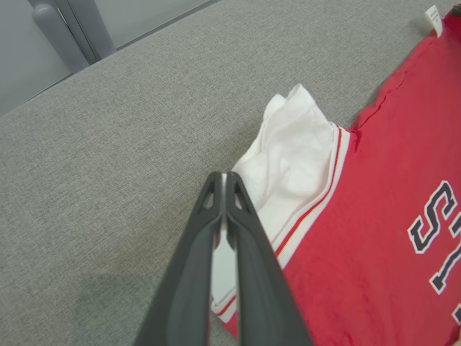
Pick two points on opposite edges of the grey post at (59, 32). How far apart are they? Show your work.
Actual span ≈ 4.2 cm
Edge pixels: (48, 39), (68, 28)
Apparent span = sqrt((68 - 48)^2 + (39 - 28)^2) = 23 px
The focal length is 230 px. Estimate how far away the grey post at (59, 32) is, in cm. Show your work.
Depth = focal length * actual span / apparent span = 230 * 4.2 / 23 = 42.0 cm
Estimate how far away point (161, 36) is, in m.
0.23
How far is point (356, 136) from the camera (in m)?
0.19
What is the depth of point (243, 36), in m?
0.23
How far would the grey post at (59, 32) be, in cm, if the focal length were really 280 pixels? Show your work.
Depth = focal length * actual span / apparent span = 280 * 4.2 / 23 = 51.1 cm
